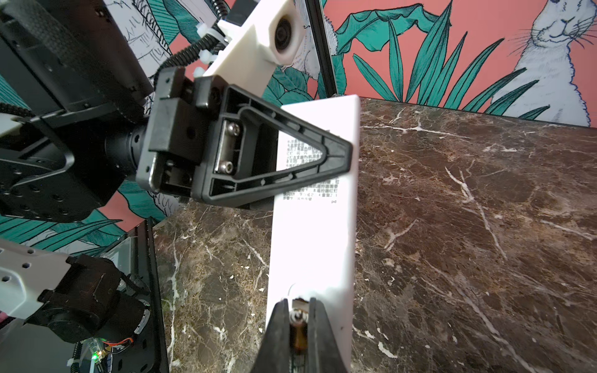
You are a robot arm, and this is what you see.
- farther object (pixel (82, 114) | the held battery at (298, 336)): pixel (82, 114)
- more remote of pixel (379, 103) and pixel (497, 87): pixel (379, 103)
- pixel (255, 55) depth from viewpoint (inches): 6.0
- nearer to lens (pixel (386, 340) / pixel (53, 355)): pixel (386, 340)
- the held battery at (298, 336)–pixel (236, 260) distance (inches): 13.6
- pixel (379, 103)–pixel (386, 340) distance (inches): 21.9
